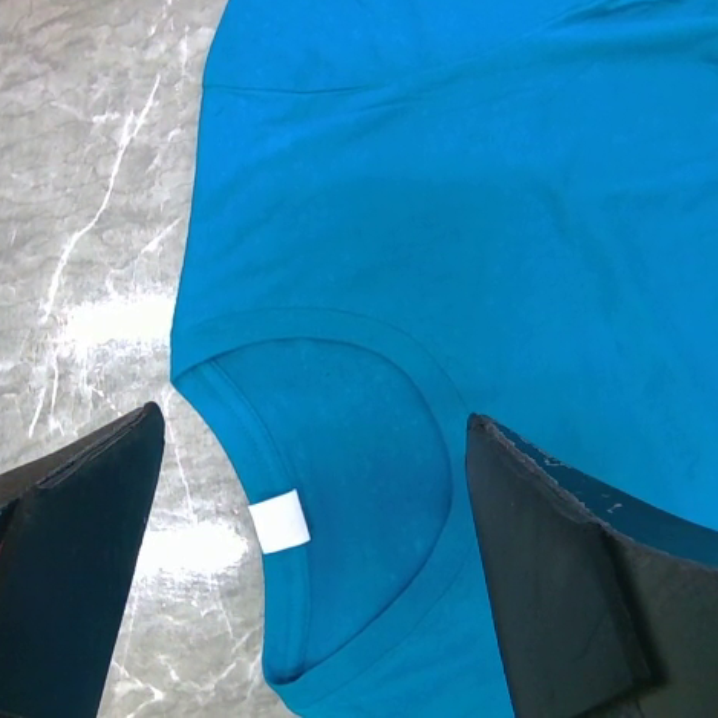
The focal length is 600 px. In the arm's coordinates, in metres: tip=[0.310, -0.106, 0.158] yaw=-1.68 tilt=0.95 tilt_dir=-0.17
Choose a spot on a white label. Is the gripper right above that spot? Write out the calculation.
White label: at (279, 518)
Spot straight below the gripper: (301, 409)
Error right in the image ≈ -0.010 m
Error up in the image ≈ -0.050 m
Image right, in the arm's axes = (cos(yaw), sin(yaw)) = (cos(-1.68), sin(-1.68)) = (-0.109, -0.994)
Image up, in the arm's axes = (-sin(yaw), cos(yaw)) = (0.994, -0.109)
Move = error right × image right + error up × image up = -0.010 × (-0.109, -0.994) + (-0.050) × (0.994, -0.109) = (-0.049, 0.015) m
Goal = tip + move = (0.310, -0.106) + (-0.049, 0.015) = (0.261, -0.091) m
Length of the move = √((-0.049)² + 0.015²) = 0.051 m
Lined up (within 0.02 m)? 0.051 ≥ 0.02, so no
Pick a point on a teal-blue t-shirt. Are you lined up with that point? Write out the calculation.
Teal-blue t-shirt: at (530, 205)
Spot straight below the gripper: (301, 409)
Error right in the image ≈ 0.113 m
Error up in the image ≈ 0.104 m
Image right, in the arm's axes = (cos(yaw), sin(yaw)) = (cos(-1.68), sin(-1.68)) = (-0.109, -0.994)
Image up, in the arm's axes = (-sin(yaw), cos(yaw)) = (0.994, -0.109)
Move = error right × image right + error up × image up = 0.113 × (-0.109, -0.994) + 0.104 × (0.994, -0.109) = (0.091, -0.124) m
Goal = tip + move = (0.310, -0.106) + (0.091, -0.124) = (0.401, -0.230) m
Length of the move = √(0.091² + (-0.124)²) = 0.154 m
Lined up (within 0.02 m)? 0.154 ≥ 0.02, so no
